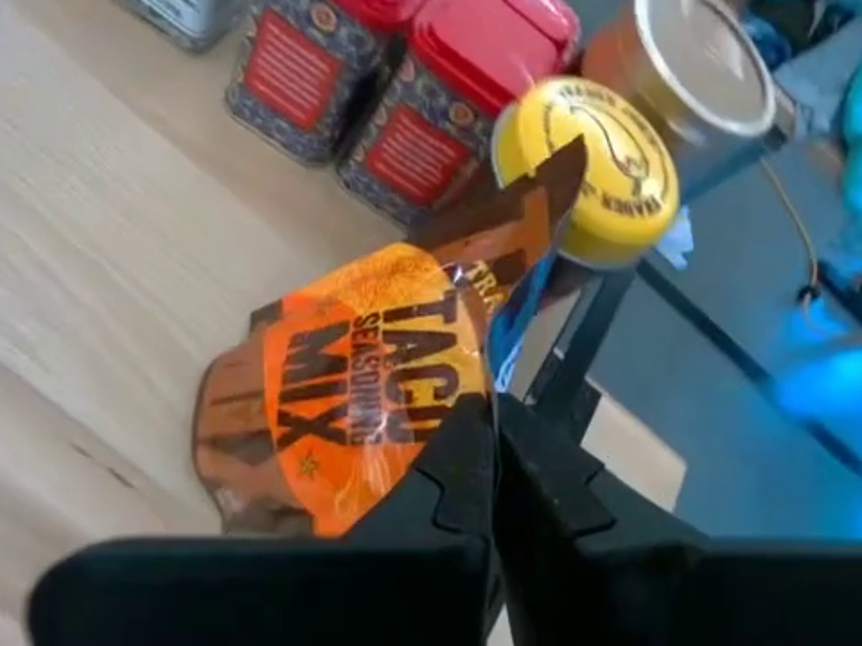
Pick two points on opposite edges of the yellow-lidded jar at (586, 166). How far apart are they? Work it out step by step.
True span ~ 4.7 cm
Edge pixels: (525, 96), (654, 243)
Apparent span = sqrt((654 - 525)**2 + (243 - 96)**2) = 196 px
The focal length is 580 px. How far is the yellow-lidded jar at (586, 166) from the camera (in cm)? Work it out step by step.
Distance = focal length * true span / apparent span = 580 * 4.7 / 196 = 13.9 cm
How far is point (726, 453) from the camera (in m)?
1.693
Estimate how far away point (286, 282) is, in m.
0.215
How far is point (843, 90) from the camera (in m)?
0.785
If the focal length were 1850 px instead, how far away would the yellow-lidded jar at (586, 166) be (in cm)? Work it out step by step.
Distance = focal length * true span / apparent span = 1850 * 4.7 / 196 = 44.4 cm
